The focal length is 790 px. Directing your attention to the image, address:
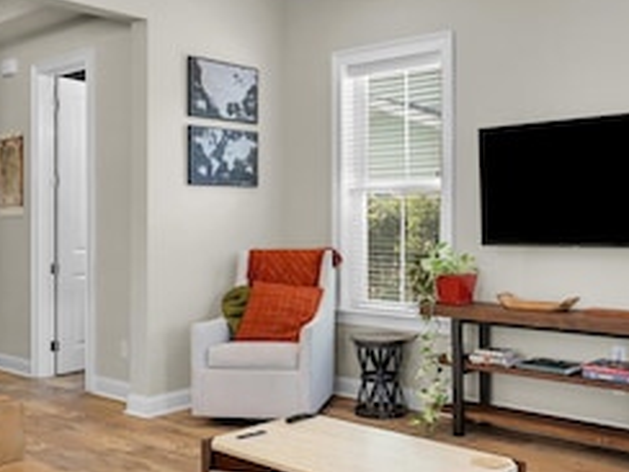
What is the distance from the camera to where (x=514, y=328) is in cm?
435

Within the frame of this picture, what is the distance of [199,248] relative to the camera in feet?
17.0

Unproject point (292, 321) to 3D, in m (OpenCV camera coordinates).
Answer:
(-0.11, 0.51, 4.81)

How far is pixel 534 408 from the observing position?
168 inches

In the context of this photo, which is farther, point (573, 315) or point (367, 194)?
point (367, 194)

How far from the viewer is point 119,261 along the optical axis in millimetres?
5380

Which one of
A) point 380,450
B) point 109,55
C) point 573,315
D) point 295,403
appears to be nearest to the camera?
point 380,450

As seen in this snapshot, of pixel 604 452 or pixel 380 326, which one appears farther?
pixel 380 326

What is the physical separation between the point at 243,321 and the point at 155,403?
2.39ft

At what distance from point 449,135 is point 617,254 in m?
1.23

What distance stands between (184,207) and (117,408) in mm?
1339

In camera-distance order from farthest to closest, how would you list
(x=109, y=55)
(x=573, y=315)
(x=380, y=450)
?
(x=109, y=55) → (x=573, y=315) → (x=380, y=450)

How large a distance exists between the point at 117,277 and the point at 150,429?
3.96ft

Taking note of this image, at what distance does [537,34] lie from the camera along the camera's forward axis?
4.23 meters

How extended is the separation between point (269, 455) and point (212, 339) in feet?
7.39

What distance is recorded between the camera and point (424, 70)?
4821 millimetres

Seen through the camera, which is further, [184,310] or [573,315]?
[184,310]

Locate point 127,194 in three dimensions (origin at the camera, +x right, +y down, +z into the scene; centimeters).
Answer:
(-118, -26, 528)

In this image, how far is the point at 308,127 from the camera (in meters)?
5.44

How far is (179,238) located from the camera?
16.6 feet

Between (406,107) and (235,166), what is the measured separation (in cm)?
122

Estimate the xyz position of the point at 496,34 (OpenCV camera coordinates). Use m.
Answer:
(1.04, -1.13, 4.41)

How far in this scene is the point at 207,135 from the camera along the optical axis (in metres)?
5.19
